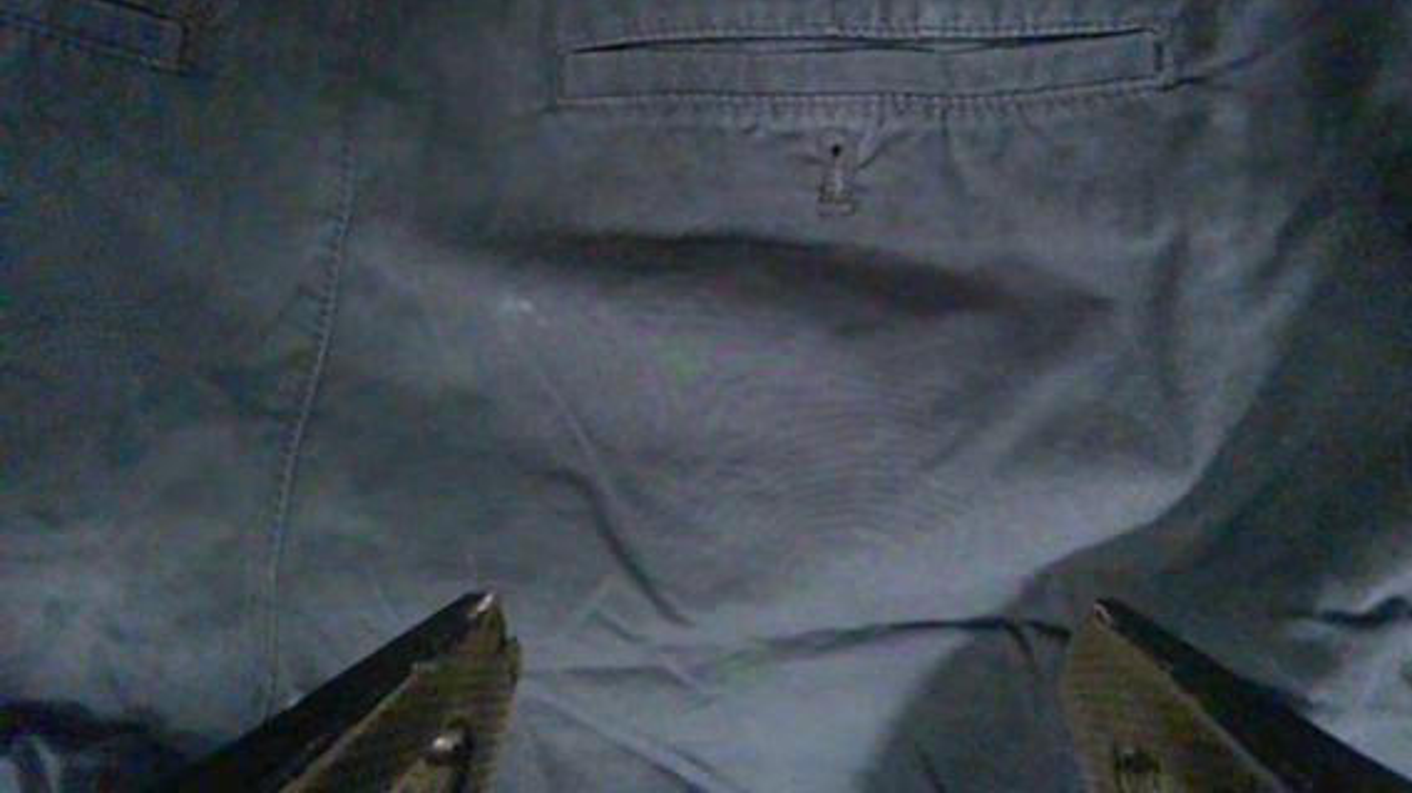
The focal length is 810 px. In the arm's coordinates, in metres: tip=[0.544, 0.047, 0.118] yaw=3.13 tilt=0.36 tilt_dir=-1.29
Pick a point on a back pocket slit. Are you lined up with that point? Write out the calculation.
Back pocket slit: pixel (856, 68)
Where the gripper would land: (838, 433)
Error right in the image ≈ 0.004 m
Error up in the image ≈ 0.095 m
Image right, in the arm's axes = (cos(yaw), sin(yaw)) = (cos(3.13), sin(3.13)) = (-1.000, 0.012)
Image up, in the arm's axes = (-sin(yaw), cos(yaw)) = (-0.012, -1.000)
Move = error right · image right + error up · image up = 0.004 · (-1.000, 0.012) + 0.095 · (-0.012, -1.000) = (-0.005, -0.095) m
Target = tip + move = (0.544, 0.047) + (-0.005, -0.095) = (0.539, -0.048) m
Length of the move = √((-0.005)² + (-0.095)²) = 0.095 m
Lined up (within 0.02 m)? 0.095 ≥ 0.02, so no
